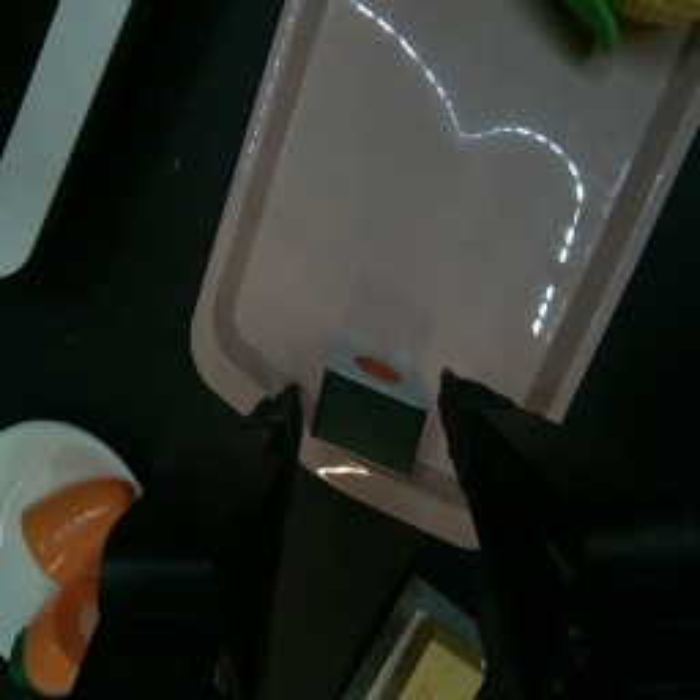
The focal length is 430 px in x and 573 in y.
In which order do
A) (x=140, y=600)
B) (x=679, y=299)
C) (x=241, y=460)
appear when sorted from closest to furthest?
(x=140, y=600) → (x=241, y=460) → (x=679, y=299)

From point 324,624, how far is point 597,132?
198 millimetres

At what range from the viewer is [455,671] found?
0.169 meters

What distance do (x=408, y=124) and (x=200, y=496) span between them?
135 millimetres

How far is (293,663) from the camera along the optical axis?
206mm

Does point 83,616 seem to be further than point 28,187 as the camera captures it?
Yes

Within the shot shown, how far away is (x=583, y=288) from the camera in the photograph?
0.564 feet

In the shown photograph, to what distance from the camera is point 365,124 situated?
17.2 cm

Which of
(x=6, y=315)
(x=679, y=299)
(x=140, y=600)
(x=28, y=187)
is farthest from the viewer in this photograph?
(x=6, y=315)

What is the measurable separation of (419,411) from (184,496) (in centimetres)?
8.6

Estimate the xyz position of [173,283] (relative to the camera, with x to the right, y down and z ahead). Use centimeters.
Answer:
(-7.8, -2.1, 18.7)

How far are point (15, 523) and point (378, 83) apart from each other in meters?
0.219

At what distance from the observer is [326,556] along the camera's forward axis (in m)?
0.198

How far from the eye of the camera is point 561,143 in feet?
0.548

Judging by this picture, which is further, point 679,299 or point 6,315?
point 6,315

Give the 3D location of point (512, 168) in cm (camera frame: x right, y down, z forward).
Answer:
(6.4, -5.3, 17.0)

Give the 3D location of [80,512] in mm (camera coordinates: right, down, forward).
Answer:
(-112, 51, 176)

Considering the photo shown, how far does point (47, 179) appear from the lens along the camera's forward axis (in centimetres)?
14.9

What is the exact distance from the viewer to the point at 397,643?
0.596 feet

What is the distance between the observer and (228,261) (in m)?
0.174

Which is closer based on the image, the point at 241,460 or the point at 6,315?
the point at 241,460

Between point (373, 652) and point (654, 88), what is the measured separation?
0.697ft

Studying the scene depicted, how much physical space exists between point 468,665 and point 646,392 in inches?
4.41
